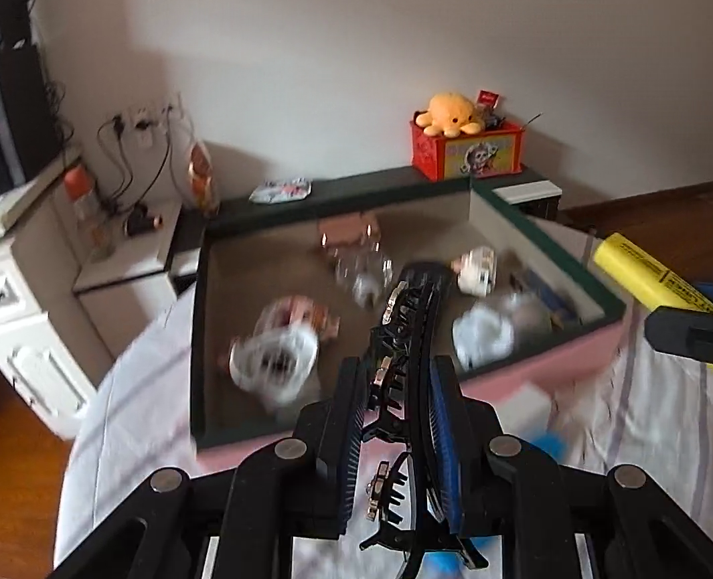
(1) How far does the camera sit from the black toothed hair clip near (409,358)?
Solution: ~118 millimeters
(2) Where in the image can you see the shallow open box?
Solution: (543,237)
